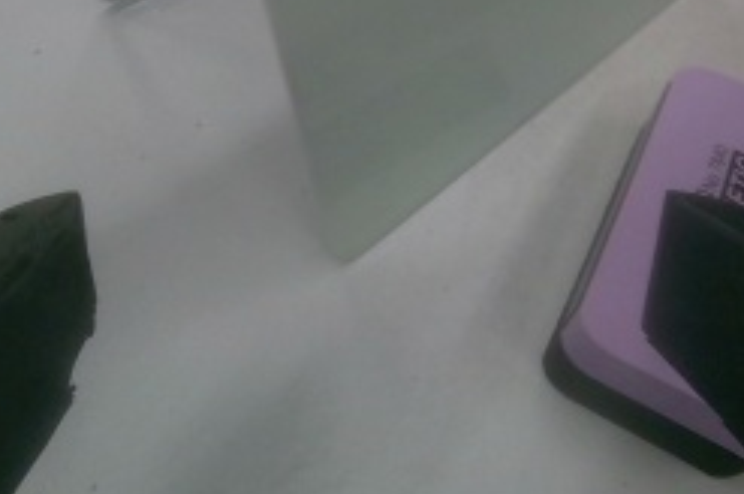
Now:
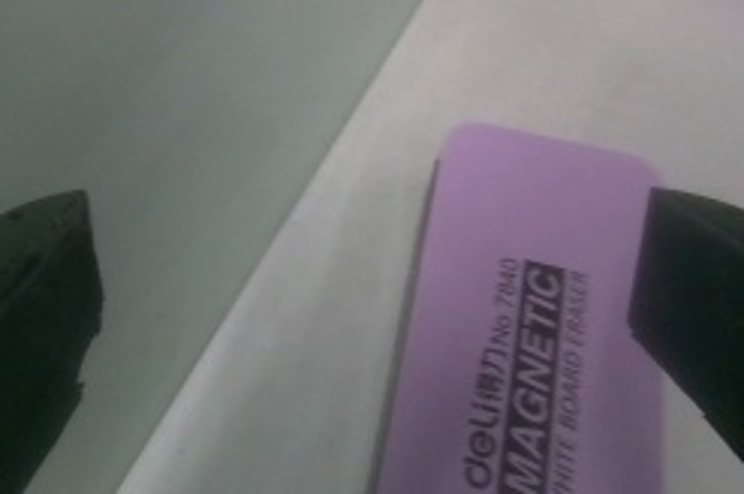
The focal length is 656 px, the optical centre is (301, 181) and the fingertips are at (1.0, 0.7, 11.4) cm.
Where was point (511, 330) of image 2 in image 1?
[719, 184]
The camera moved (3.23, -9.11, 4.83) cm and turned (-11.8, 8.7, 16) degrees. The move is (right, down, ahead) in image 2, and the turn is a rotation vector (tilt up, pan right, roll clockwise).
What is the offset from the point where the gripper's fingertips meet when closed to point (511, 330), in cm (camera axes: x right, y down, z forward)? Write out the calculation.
In image 1: (719, 184)
Lens distortion: small
Corrected for the turn = (719, 184) rotated by (11.8, -8.7, -16) degrees = (571, -45)
Parallax in y = -45 - 330 = -375 px
Pixels from centre = -45 - 181 = -226 px
Depth = (focal length * move down - pixels from centre * move ahead) / parallax = (656 * (-9.11) - (-226) * 4.83) / (-375) = (-5976.16 - (-1091.58)) / (-375) = -4884.58 / (-375) = 13.0 cm
Right of the camera = (x - centre x) * depth / focal length = (511 - 301) * 13.0 / 656 = 4.2 cm
Down from the camera = (y - centre y) * depth / focal length = (330 - 181) * 13.0 / 656 = 3.0 cm
Offset = (right, down, depth) - fingertips = (4.2, 3.0, 13.0) - (1.0, 0.7, 11.4) = (3.2, 2.3, 1.6) cm
Between the fingers? no
